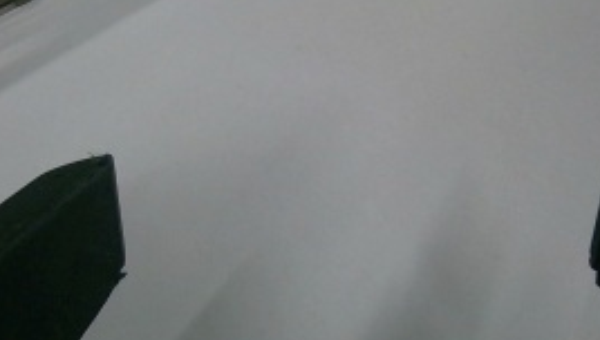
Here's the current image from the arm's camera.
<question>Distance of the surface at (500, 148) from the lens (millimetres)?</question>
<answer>approximately 171 mm</answer>
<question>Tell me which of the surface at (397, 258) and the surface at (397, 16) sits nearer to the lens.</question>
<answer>the surface at (397, 258)</answer>
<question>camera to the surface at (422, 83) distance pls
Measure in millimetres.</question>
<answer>approximately 185 mm</answer>
